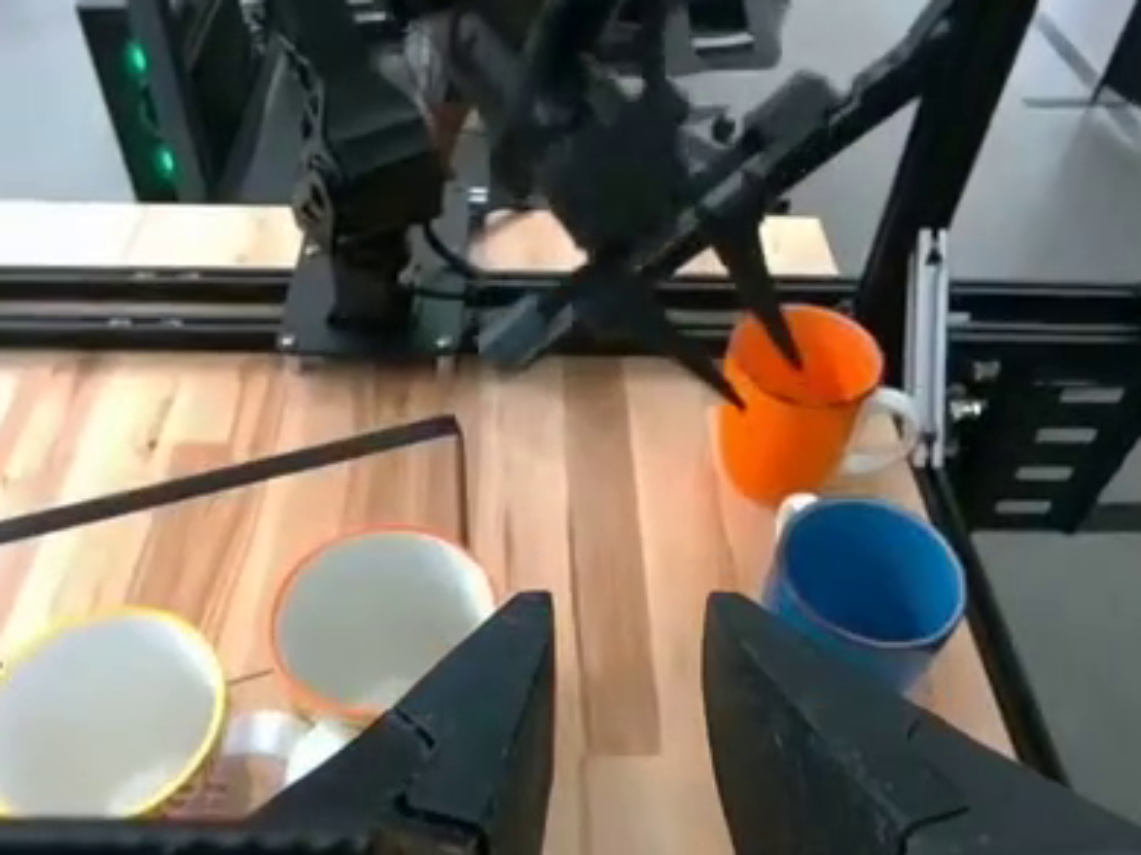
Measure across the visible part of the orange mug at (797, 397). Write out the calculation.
True size: about 10.2 cm
Opposite edges: (715, 425), (883, 369)
Size in pixels = sqrt((883 - 715)^2 + (425 - 369)^2) = 177 px
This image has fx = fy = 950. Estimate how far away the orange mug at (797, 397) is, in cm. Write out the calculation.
Depth = focal length * true size / size in pixels = 950 * 10.2 / 177 = 54.7 cm
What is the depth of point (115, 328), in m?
0.670
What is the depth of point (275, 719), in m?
0.334
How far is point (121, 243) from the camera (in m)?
0.744
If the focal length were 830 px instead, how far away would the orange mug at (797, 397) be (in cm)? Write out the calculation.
Depth = focal length * true size / size in pixels = 830 * 10.2 / 177 = 47.8 cm
